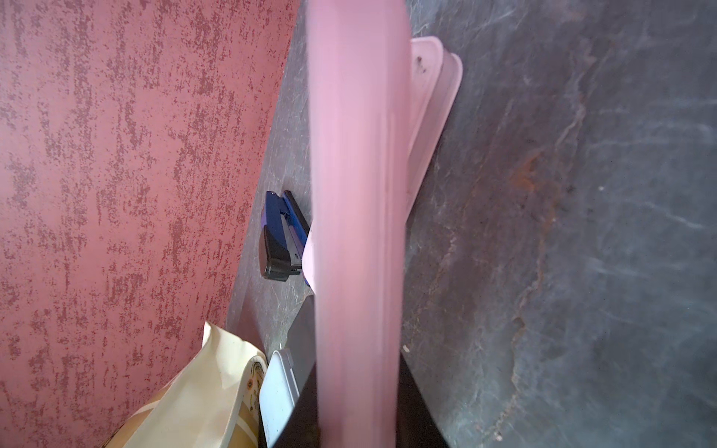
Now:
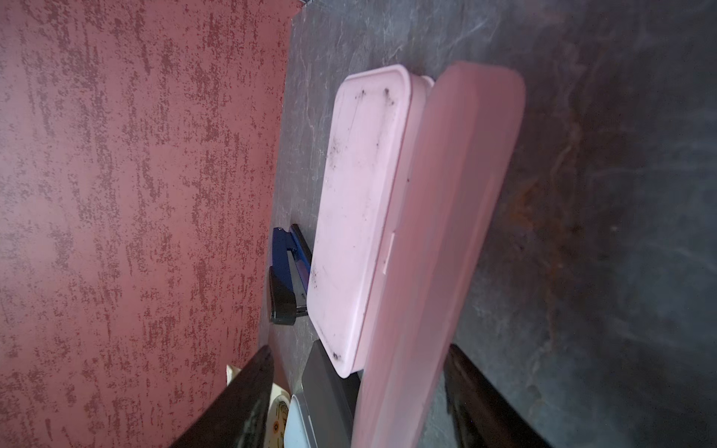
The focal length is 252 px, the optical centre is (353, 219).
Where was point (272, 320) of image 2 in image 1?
[266, 275]
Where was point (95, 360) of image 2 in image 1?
[48, 311]
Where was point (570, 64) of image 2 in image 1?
[584, 55]
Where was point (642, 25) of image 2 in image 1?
[644, 29]
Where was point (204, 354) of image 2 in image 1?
[169, 318]
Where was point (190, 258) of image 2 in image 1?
[167, 216]
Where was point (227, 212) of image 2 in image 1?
[212, 173]
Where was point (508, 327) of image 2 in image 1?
[503, 272]
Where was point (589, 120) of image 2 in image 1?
[593, 102]
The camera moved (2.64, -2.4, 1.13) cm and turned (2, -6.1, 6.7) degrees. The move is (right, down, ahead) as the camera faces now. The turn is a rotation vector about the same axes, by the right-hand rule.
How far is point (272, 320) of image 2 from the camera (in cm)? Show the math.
Match in image 1: (266, 275)
Lens distortion: small
Corrected for the turn = (266, 275) rotated by (-2, 6.1, -6.7) degrees = (302, 291)
Shift in x = 302 - 272 = 30 px
Pixels from centre = 302 - 353 = -51 px
Depth = (focal length × move right - pixels from centre × move ahead) / shift = (252 × 2.64 - (-51) × 1.13) / 30 = (665.28 - (-57.63)) / 30 = 722.91 / 30 = 24.1 cm
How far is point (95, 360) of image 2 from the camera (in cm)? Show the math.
Match in image 1: (48, 311)
Lens distortion: small, but non-square pixels can throw off triangulation
Depth by eye ≈ 49.3 cm
